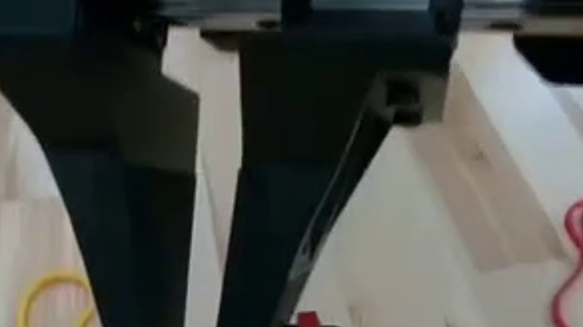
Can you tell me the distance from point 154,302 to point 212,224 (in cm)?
14.2

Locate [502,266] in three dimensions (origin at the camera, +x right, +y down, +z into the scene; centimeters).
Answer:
(8.0, 4.0, 25.0)

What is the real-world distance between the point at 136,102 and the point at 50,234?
6.24 inches

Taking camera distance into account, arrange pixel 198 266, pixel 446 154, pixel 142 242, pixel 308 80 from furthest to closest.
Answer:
pixel 446 154 > pixel 198 266 > pixel 142 242 > pixel 308 80

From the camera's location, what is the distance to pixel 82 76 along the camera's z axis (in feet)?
0.35

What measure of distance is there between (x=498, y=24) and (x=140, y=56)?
6.6 centimetres

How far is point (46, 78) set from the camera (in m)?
0.11

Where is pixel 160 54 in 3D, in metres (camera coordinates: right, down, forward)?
(-0.028, -0.023, 0.139)

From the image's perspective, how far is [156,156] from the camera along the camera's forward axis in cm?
13.0

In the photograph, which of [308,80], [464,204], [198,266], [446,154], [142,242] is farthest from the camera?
[446,154]

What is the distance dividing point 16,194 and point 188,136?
160 mm

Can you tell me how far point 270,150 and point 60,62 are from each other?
0.04 m

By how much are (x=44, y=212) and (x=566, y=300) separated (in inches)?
8.26

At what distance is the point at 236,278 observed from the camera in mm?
112

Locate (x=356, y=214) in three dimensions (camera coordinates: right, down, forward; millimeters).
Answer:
(26, 21, 268)

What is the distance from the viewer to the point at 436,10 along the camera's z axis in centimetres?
10.6

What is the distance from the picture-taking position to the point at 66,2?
0.347 ft

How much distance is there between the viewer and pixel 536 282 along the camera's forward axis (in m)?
0.24

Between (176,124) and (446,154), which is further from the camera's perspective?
(446,154)

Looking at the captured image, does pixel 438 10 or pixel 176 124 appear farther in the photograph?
pixel 176 124

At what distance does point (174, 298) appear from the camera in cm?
13.3

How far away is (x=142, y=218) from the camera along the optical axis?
121 mm

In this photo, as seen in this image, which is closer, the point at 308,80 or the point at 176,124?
the point at 308,80
